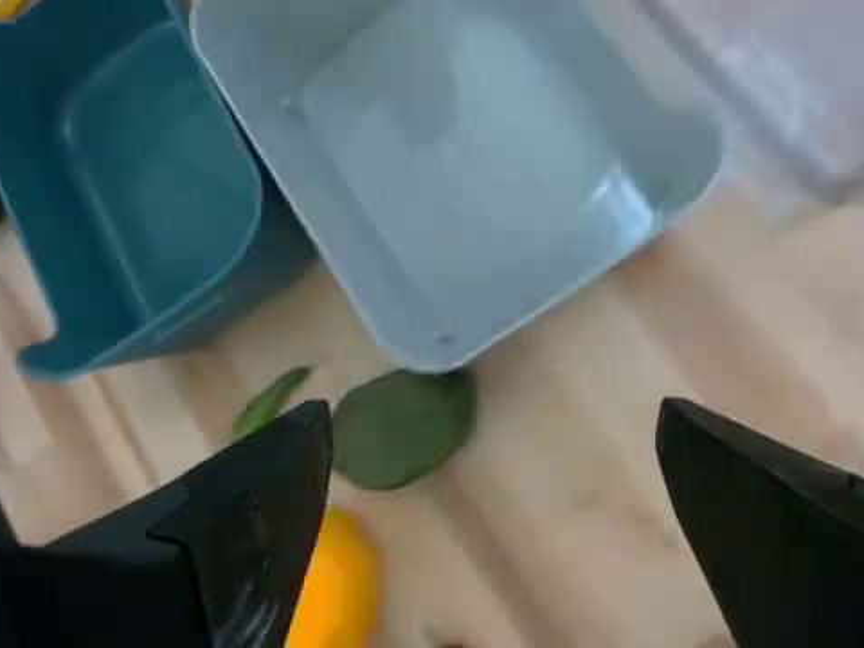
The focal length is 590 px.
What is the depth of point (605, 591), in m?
0.259
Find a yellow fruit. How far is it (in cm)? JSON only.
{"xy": [335, 614], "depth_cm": 24.8}
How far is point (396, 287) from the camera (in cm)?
28.7
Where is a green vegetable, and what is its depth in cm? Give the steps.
Pixel: (276, 393)
Edges: (235, 436), (304, 368)
Apparent span = √((304 − 235)² + (436 − 368)²) = 97 px
Physical span ≈ 5.1 cm
Distance from the camera = focal length × physical span ÷ apparent span = 590 × 5.1 ÷ 97 = 31.0 cm
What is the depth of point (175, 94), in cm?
33.3
